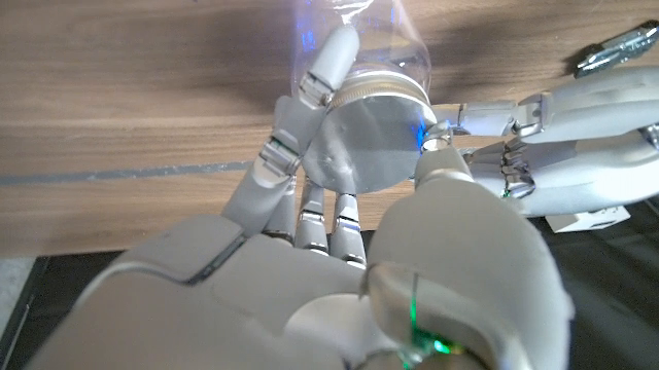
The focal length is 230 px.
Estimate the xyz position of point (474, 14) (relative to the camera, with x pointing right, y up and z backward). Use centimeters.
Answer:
(11.4, 12.5, -17.5)

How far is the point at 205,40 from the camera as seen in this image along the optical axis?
0.17 meters

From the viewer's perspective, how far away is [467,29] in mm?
183

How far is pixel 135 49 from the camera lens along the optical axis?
17.1cm

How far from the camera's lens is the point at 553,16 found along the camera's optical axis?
18.2 cm

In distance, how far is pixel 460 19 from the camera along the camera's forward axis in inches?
6.96

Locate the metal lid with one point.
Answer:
(372, 144)

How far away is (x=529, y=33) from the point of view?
190mm

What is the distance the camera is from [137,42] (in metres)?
0.17

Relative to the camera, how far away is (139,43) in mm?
169
